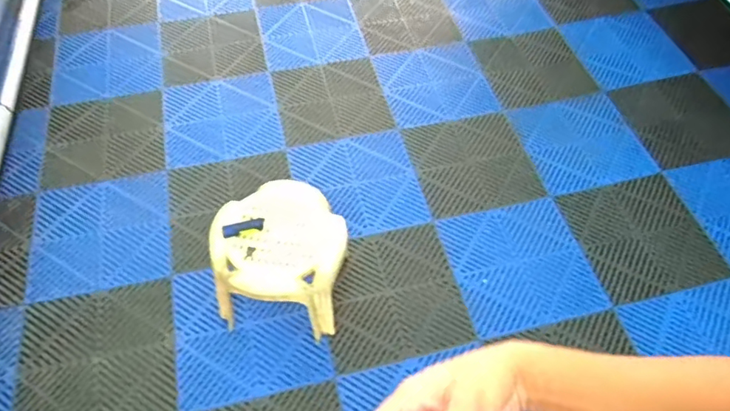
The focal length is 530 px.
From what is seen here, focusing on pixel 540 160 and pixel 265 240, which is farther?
pixel 540 160

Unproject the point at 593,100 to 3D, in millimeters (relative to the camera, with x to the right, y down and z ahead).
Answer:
(855, -394, 1993)

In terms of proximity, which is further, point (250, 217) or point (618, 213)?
point (618, 213)

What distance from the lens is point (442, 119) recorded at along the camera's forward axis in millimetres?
1936

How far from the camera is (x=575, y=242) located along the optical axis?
1.638m

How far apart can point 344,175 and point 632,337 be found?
97.6 centimetres

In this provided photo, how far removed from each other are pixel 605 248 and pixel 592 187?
24.9 centimetres

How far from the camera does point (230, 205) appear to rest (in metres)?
1.341

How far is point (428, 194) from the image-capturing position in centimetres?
174.1

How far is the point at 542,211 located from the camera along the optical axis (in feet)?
5.577

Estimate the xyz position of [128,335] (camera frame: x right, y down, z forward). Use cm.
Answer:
(-64.8, 35.7, 145.8)

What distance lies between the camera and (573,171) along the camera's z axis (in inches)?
71.68

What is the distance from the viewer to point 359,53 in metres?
2.079

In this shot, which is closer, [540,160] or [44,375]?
[44,375]

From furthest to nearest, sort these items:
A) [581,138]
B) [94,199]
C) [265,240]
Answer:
[581,138] → [94,199] → [265,240]

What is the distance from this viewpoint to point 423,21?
2.285 metres

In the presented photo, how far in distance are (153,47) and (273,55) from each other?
0.479 metres

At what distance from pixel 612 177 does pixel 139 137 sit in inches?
64.08

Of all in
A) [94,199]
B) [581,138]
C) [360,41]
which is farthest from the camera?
[360,41]

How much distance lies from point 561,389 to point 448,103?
65.64 inches

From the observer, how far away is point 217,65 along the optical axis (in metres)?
2.066

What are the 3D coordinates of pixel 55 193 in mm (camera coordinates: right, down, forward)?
(-987, -39, 1697)

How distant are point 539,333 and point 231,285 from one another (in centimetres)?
84.3
